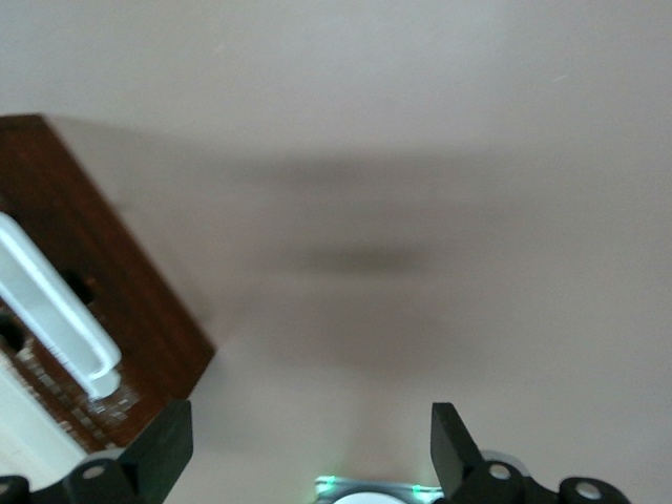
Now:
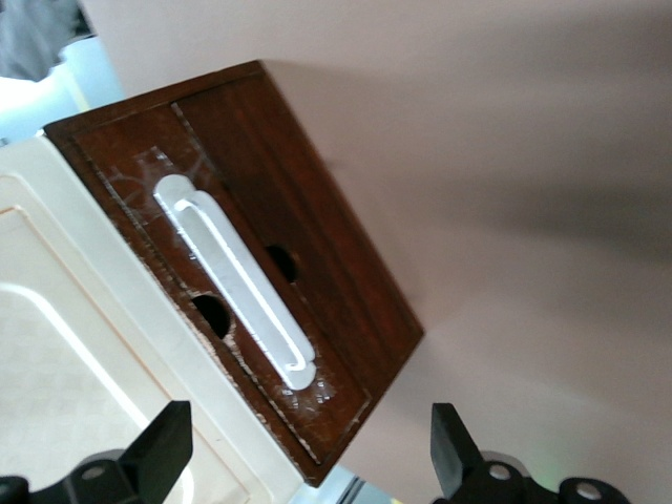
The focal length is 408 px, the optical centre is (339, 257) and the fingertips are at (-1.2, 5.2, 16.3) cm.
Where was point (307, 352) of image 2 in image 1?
[112, 358]
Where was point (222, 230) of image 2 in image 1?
[21, 249]
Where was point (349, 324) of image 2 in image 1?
[147, 341]
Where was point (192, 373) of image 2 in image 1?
out of view
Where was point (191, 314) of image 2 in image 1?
out of view
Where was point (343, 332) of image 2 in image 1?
[143, 347]
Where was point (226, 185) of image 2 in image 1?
[15, 214]
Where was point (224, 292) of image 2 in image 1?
[19, 308]
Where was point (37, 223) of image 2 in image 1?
out of view
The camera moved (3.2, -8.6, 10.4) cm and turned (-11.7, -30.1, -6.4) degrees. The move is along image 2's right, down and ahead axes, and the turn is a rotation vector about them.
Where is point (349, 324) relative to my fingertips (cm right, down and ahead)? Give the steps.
In image 1: (147, 341)
Lens distortion: small
Corrected for the turn = (147, 341) rotated by (11.7, 30.1, 6.4) degrees = (373, 243)
Disparity in y = 243 - 324 = -81 px
Pixels from centre = 243 - 257 = -14 px
Depth = (focal length * move down - pixels from centre * move ahead) / disparity = (408 * (-8.6) - (-14) * 10.4) / (-81) = (-3508.8 - (-145.6)) / (-81) = -3363.2 / (-81) = 41.5 cm
Right of the camera = (x - centre x) * depth / focal length = (349 - 339) * 41.5 / 408 = 1.0 cm
Down from the camera = (y - centre y) * depth / focal length = (324 - 257) * 41.5 / 408 = 6.8 cm
Offset = (right, down, depth) - fingertips = (1.0, 6.8, 41.5) - (-1.2, 5.2, 16.3) = (2.2, 1.6, 25.2) cm
Between the fingers? no
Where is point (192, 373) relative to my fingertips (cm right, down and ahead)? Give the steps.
In image 1: out of view, so can't triangulate
Depth: about 30.7 cm
Right of the camera = (x - centre x) * depth / focal length = (192 - 339) * 30.7 / 408 = -11.1 cm
Down from the camera = (y - centre y) * depth / focal length = (373 - 257) * 30.7 / 408 = 8.7 cm
Offset = (right, down, depth) - fingertips = (-11.1, 8.7, 30.7) - (-1.2, 5.2, 16.3) = (-9.9, 3.5, 14.4) cm
Between the fingers? no
